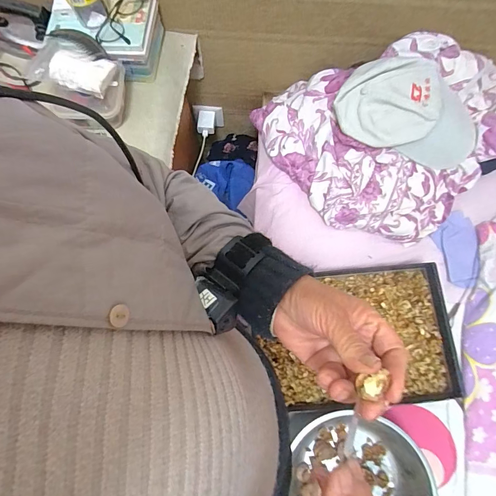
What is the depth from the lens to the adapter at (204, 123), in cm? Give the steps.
Edge pixels: (206, 110), (206, 135)
True span across the line of sight ≈ 7.2 cm
Apparent span = 135 - 110 = 25 px
Focal length ≈ 340 px
Depth = focal length · true span / apparent span = 340 · 7.2 / 25 = 97.9 cm
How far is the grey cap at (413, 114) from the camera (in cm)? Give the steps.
Edge pixels: (334, 113), (469, 113)
True span across the line of sight ≈ 26.9 cm
Apparent span = 469 - 334 = 135 px
Depth = focal length · true span / apparent span = 340 · 26.9 / 135 = 67.7 cm
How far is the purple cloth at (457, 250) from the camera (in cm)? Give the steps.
Edge pixels: (447, 218), (474, 283)
True span across the line of sight ≈ 15.0 cm
Apparent span = √((474 - 447)² + (283 - 218)²) = 70 px
Depth = focal length · true span / apparent span = 340 · 15.0 / 70 = 72.9 cm
